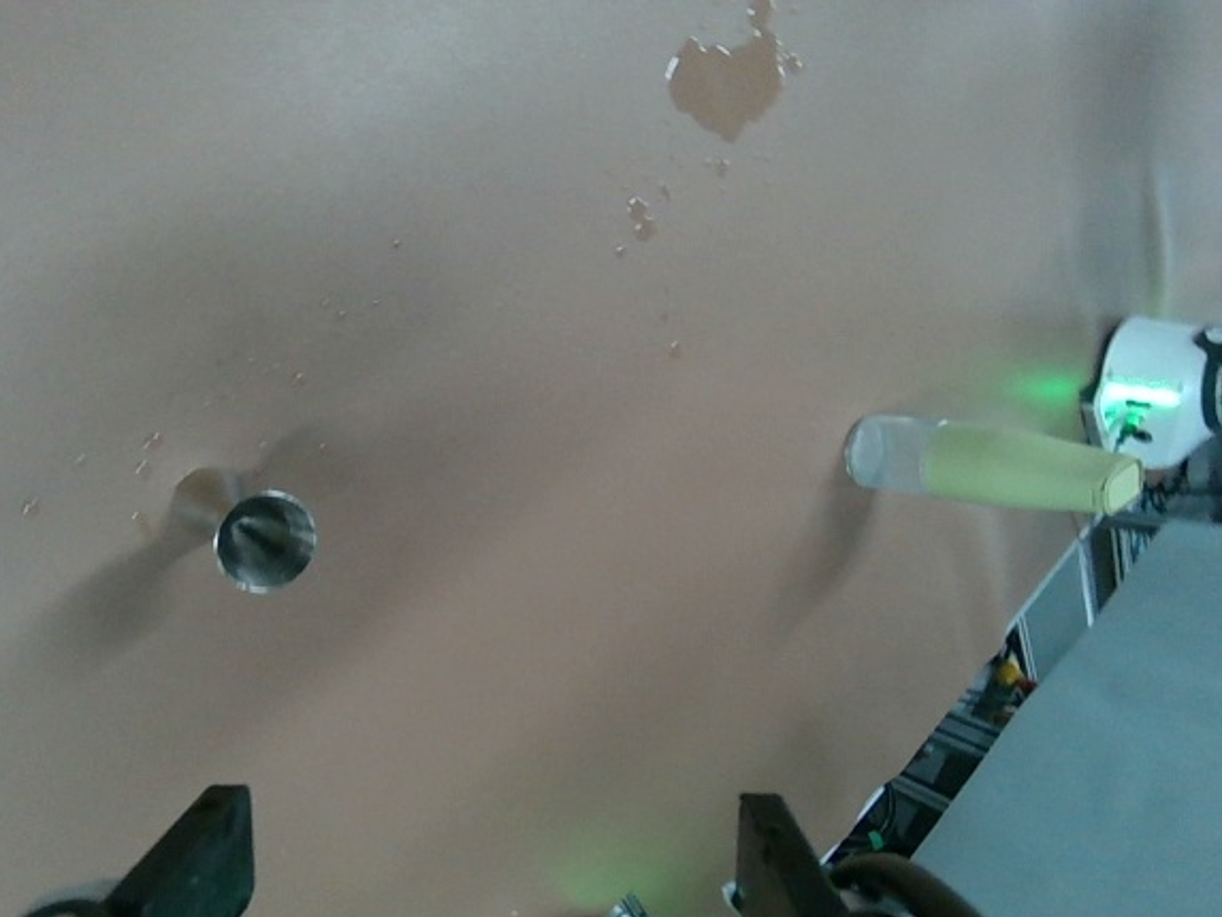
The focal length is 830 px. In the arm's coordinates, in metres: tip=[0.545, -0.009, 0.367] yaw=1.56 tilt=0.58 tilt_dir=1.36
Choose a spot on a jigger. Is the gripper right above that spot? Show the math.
Jigger: pixel (254, 538)
Spot straight below the gripper: (175, 529)
Gap right in the image ≈ 0.017 m
Gap up in the image ≈ 0.013 m
Image right, in the arm's axes = (cos(yaw), sin(yaw)) = (cos(1.56), sin(1.56)) = (0.011, 1.000)
Image up, in the arm's axes = (-sin(yaw), cos(yaw)) = (-1.000, 0.011)
Move = gap right × image right + gap up × image up = 0.017 × (0.011, 1.000) + 0.013 × (-1.000, 0.011) = (-0.013, 0.017) m
New position = tip + move = (0.545, -0.009) + (-0.013, 0.017) = (0.532, 0.008) m
Distance to move = √((-0.013)² + 0.017²) = 0.021 m
Lined up (within 0.02 m)? 0.021 ≥ 0.02, so no
